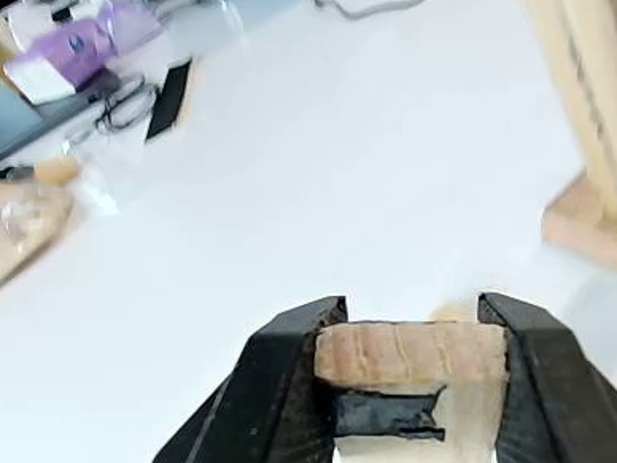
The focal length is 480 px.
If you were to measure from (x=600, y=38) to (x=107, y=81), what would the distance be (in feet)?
2.44

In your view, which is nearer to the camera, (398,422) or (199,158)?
(398,422)

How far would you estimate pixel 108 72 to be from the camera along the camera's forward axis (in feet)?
2.65

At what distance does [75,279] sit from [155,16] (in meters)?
0.62

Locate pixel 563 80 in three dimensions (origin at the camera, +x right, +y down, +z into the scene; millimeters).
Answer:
(104, -63, 190)

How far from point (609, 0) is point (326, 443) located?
16.5 centimetres

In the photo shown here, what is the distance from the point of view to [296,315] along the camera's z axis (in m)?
0.09

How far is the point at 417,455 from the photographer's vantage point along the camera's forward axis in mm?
82

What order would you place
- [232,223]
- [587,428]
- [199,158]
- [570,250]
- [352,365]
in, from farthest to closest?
[199,158], [232,223], [570,250], [352,365], [587,428]

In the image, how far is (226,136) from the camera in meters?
0.55

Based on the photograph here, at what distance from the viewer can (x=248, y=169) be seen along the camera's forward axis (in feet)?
1.57

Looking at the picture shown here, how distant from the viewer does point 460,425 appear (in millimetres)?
76

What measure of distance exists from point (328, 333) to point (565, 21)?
15.5 centimetres

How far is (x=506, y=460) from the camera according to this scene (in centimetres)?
7.4

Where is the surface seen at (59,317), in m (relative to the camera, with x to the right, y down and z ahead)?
(-0.196, 0.071, 0.430)

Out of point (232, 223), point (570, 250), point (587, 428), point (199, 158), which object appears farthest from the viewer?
point (199, 158)

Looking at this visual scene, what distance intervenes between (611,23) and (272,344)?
0.16 metres

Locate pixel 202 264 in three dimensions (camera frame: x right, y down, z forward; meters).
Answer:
(-0.081, 0.027, 0.401)

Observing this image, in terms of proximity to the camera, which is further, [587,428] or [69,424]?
[69,424]

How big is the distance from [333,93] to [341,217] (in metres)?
0.20

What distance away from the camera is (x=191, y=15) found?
0.94 meters

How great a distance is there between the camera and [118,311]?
1.319 feet

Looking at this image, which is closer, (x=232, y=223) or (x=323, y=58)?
(x=232, y=223)
